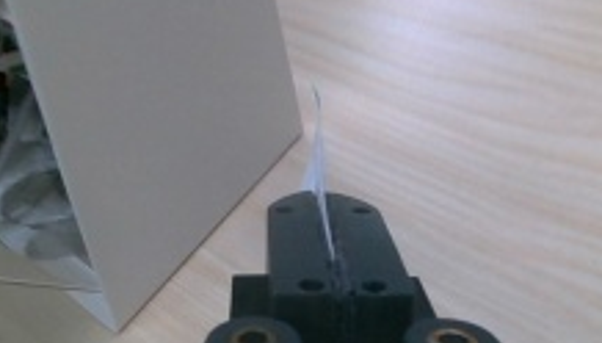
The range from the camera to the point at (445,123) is 11.0 in.
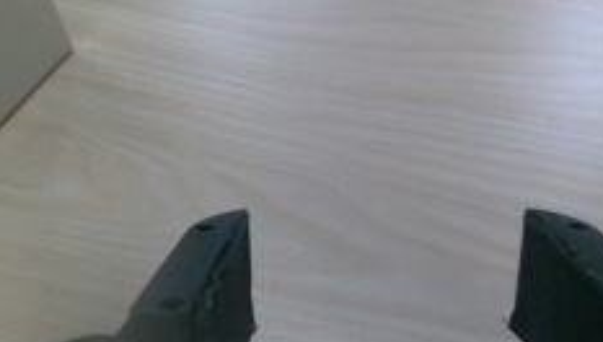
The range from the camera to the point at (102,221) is 8.0 in.
